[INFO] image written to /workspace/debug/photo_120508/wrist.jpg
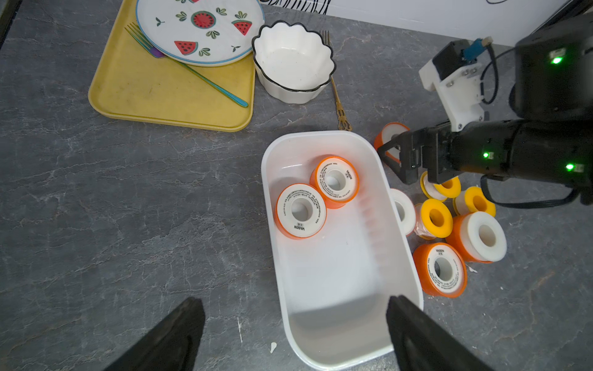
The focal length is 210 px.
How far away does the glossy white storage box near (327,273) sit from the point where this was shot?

The glossy white storage box near (327,273) has a depth from the camera of 286 millimeters.

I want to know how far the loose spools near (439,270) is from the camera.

In this image, the depth of the loose spools near (439,270) is roughly 322 millimeters.

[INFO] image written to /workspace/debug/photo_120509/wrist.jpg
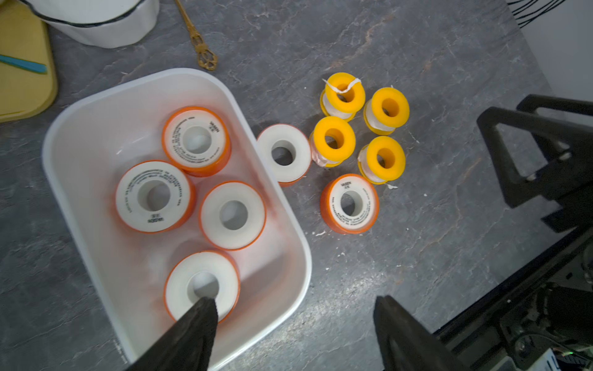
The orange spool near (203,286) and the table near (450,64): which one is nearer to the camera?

In the comparison between the orange spool near (203,286) and the table near (450,64), the closer to the camera is the orange spool.

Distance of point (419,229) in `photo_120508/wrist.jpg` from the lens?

As far as I can tell, point (419,229) in `photo_120508/wrist.jpg` is 326 millimeters from the camera.

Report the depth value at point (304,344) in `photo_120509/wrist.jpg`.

As far as I can tell, point (304,344) in `photo_120509/wrist.jpg` is 244 millimeters from the camera.

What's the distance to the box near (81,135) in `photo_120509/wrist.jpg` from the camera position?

The distance between the lens and the box near (81,135) in `photo_120509/wrist.jpg` is 191 millimeters.

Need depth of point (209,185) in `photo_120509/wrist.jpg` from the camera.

As far as I can tell, point (209,185) in `photo_120509/wrist.jpg` is 248 millimeters from the camera.

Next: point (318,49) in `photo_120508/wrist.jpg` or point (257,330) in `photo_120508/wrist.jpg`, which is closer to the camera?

From the camera's viewpoint, the closer of point (318,49) in `photo_120508/wrist.jpg` and point (257,330) in `photo_120508/wrist.jpg` is point (257,330) in `photo_120508/wrist.jpg`.

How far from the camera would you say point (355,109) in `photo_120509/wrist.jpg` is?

Point (355,109) in `photo_120509/wrist.jpg` is at a depth of 281 millimeters.

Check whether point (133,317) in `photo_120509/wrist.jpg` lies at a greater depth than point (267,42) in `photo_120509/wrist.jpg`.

no

